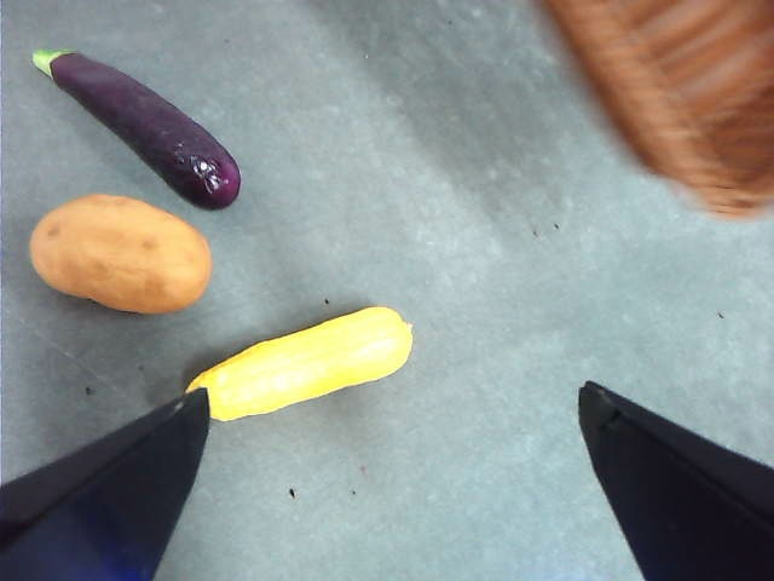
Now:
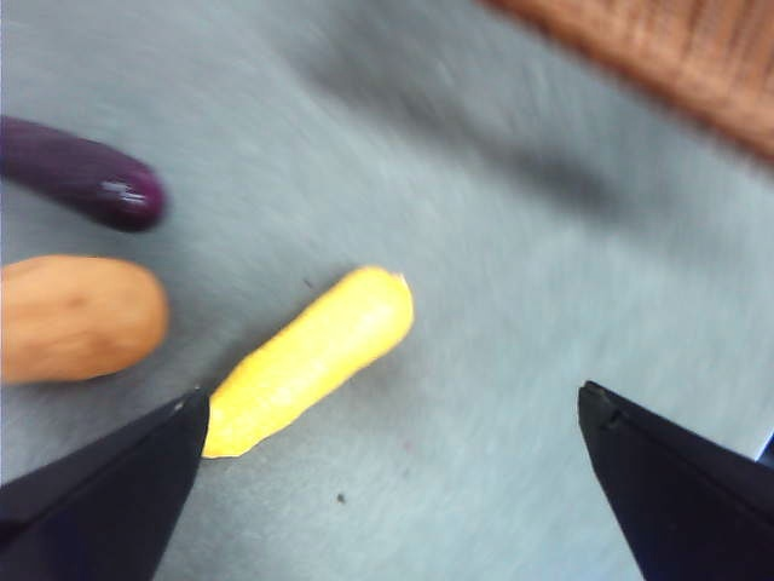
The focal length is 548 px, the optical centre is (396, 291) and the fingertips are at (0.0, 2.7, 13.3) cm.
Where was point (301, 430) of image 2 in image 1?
[280, 421]
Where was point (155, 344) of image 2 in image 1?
[189, 303]
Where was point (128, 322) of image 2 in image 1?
[182, 277]
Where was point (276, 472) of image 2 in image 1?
[245, 449]
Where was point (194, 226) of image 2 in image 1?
[251, 222]
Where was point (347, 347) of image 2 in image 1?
[347, 363]
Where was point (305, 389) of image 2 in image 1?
[301, 384]
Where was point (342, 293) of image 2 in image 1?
[358, 318]
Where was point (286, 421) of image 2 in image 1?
[273, 407]
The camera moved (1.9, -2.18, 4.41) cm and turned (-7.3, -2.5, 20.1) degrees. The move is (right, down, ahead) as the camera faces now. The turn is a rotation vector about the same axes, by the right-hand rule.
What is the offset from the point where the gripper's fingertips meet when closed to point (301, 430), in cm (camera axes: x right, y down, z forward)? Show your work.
In image 1: (280, 421)
Lens distortion: small
Without the rotation = (280, 421) rotated by (7.3, 2.5, -20.1) degrees = (345, 376)
Disparity in y = 376 − 430 = -54 px
Pixels from centre = 376 − 291 = 85 px
Depth = (focal length × move down − pixels from centre × move ahead) ÷ disparity = (548 × (-2.18) − 85 × 4.41) ÷ (-54) = (-1194.64 − 374.85) ÷ (-54) = -1569.49 ÷ (-54) = 29.1 cm
Right of the camera = (x − centre x) × depth ÷ focal length = (301 − 396) × 29.1 ÷ 548 = -5.0 cm
Down from the camera = (y − centre y) × depth ÷ focal length = (430 − 291) × 29.1 ÷ 548 = 7.4 cm
Offset = (right, down, depth) − fingertips = (-5.0, 7.4, 29.1) − (0.0, 2.7, 13.3) = (-5.0, 4.7, 15.8) cm
Between the fingers? no
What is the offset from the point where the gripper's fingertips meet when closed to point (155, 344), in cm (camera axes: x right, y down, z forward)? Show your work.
In image 1: (189, 303)
Lens distortion: small
Without the rotation = (189, 303) rotated by (7.3, 2.5, -20.1) degrees = (220, 300)
Disparity in x = 220 − 155 = 65 px
Pixels from centre = 220 − 396 = -176 px
Depth = (focal length × move right − pixels from centre × move ahead) ÷ disparity = (548 × 1.9 − (-176) × 4.41) ÷ 65 = (1041.2 − (-776.16)) ÷ 65 = 1817.36 ÷ 65 = 28.0 cm
Right of the camera = (x − centre x) × depth ÷ focal length = (155 − 396) × 28.0 ÷ 548 = -12.3 cm
Down from the camera = (y − centre y) × depth ÷ focal length = (344 − 291) × 28.0 ÷ 548 = 2.7 cm
Offset = (right, down, depth) − fingertips = (-12.3, 2.7, 28.0) − (0.0, 2.7, 13.3) = (-12.3, 0.0, 14.7) cm
Between the fingers? no
